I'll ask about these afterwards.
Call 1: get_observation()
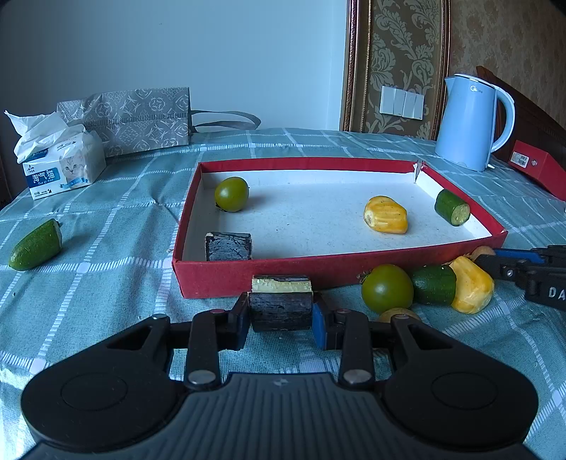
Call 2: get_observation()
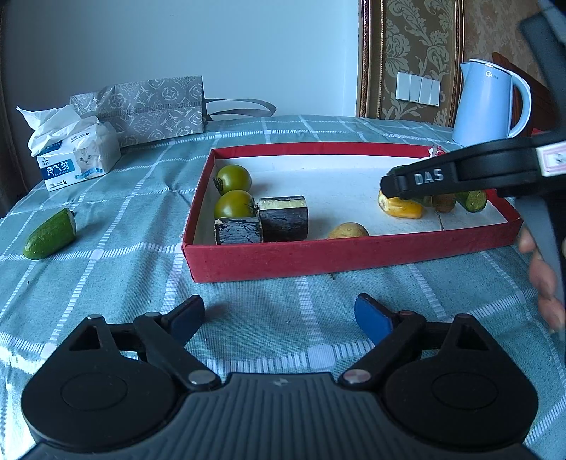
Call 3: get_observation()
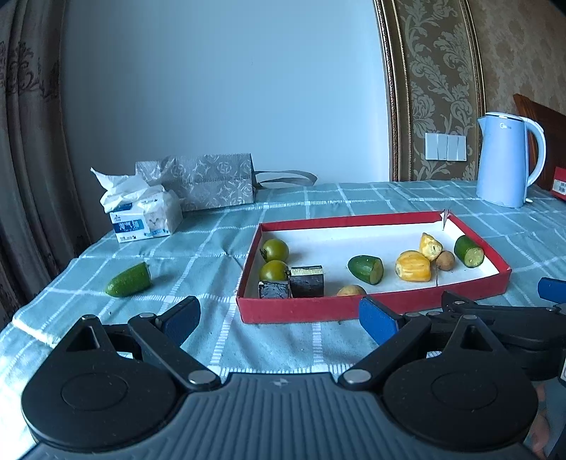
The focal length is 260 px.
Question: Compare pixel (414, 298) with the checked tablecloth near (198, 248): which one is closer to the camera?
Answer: Pixel (414, 298).

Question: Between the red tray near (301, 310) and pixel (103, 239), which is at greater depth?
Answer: Pixel (103, 239).

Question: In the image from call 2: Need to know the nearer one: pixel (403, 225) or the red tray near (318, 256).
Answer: The red tray near (318, 256).

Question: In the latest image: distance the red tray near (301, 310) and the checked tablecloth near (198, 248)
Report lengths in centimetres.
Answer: 24.8cm.

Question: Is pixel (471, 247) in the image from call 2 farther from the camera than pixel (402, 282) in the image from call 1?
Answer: Yes.

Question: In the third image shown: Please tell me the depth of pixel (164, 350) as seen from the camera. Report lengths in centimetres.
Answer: 7.0cm.

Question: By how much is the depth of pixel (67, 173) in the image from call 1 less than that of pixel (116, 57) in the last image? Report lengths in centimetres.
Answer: 39.6cm.

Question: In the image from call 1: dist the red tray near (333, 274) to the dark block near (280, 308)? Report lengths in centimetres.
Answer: 5.6cm.

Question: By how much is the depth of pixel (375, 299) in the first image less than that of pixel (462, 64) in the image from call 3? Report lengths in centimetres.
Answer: 44.9cm.

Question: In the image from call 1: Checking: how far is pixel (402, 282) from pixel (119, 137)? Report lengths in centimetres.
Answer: 50.9cm.

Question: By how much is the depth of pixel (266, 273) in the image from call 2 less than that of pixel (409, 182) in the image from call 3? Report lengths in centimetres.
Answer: 53.3cm.

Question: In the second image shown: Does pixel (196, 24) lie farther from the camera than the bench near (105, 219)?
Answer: Yes.

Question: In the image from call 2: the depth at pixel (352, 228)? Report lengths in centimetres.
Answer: 17.6cm.

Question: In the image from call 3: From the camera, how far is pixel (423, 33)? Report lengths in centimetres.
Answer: 58.0cm.

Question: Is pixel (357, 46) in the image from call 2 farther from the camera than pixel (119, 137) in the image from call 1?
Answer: Yes.

